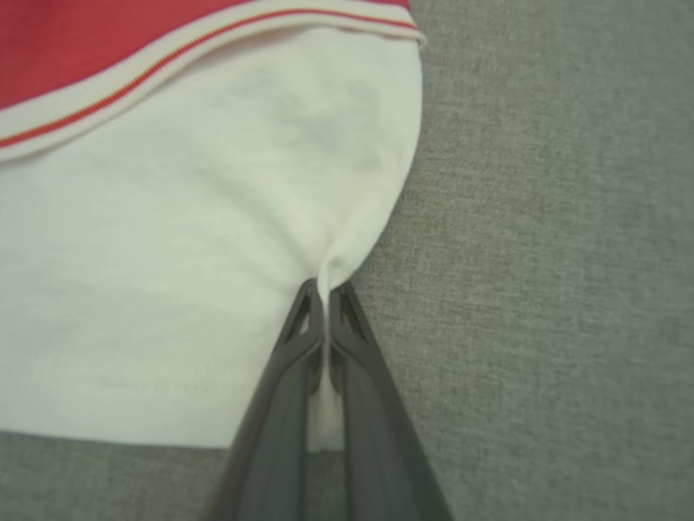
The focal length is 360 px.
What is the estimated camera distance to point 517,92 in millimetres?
120

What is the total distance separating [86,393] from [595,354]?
12.5 cm

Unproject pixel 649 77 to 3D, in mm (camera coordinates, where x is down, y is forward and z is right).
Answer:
(-65, 131, 107)

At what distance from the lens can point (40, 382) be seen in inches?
3.00

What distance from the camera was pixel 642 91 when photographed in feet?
0.419

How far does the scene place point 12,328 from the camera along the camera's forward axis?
7.7cm

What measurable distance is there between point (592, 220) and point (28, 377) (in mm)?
153

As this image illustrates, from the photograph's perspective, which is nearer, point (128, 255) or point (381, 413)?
point (381, 413)

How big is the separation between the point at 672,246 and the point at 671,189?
2.0 cm

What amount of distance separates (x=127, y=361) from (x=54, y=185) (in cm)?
5.1

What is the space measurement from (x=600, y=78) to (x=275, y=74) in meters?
0.111

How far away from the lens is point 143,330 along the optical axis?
0.269 feet

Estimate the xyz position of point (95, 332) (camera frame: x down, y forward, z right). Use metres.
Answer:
(0.018, 0.080, -0.061)

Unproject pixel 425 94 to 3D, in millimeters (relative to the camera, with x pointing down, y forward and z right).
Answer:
(-53, 115, 25)

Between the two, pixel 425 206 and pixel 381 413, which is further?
pixel 425 206

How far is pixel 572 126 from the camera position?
11.7cm

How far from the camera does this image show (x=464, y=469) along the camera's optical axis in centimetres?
8.3

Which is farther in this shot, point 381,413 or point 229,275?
point 229,275

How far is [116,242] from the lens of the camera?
8.5cm

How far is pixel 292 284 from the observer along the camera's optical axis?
0.090 m

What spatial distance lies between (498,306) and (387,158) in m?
0.048
